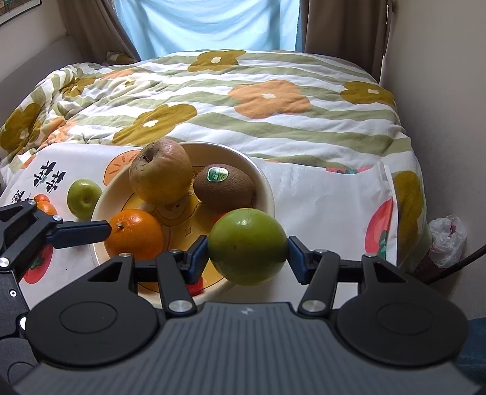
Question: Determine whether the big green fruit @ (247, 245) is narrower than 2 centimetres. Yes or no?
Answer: No

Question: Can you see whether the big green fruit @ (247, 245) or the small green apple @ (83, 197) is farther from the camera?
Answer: The small green apple

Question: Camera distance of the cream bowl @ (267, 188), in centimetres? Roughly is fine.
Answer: ~22 centimetres

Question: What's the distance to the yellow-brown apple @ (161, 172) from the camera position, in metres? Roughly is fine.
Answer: ~0.21 metres

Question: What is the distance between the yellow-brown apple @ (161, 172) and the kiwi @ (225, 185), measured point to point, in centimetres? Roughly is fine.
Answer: ~6 centimetres

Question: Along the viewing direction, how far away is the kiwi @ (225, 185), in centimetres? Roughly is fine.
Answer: ~22 centimetres

